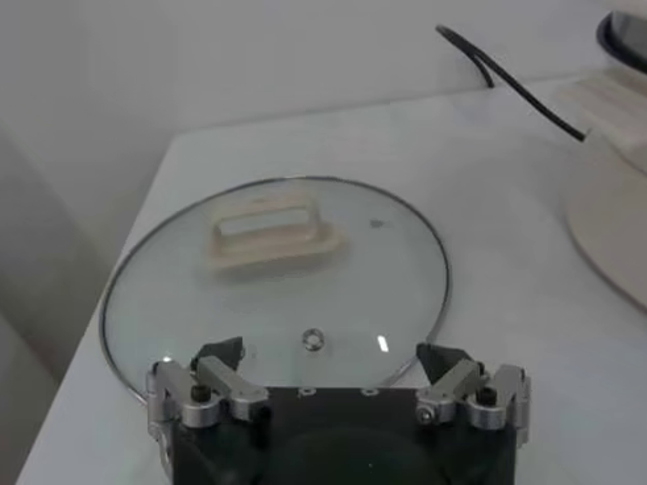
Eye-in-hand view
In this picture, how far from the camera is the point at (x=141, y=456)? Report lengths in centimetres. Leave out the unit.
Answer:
25.2
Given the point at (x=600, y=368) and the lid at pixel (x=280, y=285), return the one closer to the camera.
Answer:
point at (x=600, y=368)
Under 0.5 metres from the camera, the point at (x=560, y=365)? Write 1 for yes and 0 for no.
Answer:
1
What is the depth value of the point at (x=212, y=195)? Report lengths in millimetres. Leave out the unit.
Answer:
453
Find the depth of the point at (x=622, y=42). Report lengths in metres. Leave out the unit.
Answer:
0.276
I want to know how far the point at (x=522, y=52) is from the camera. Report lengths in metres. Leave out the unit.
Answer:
0.595
